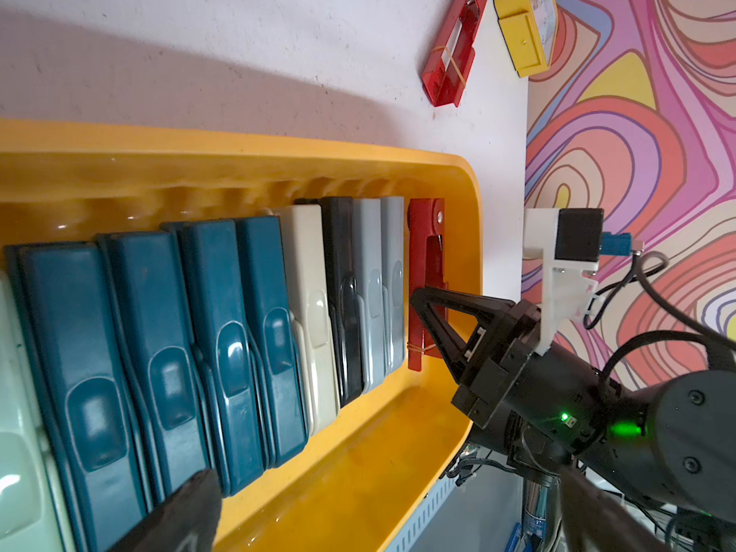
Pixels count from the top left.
After going 0.1 m forward, am I still short of the storage box located at x=342, y=149?
A) Yes
B) No
A

With depth held fixed, what translation aligns the gripper with the storage box located at x=342, y=149?
A) left: 0.02 m / up: 0.07 m
B) right: 0.02 m / up: 0.07 m
C) left: 0.02 m / down: 0.07 m
D) right: 0.02 m / down: 0.07 m
A

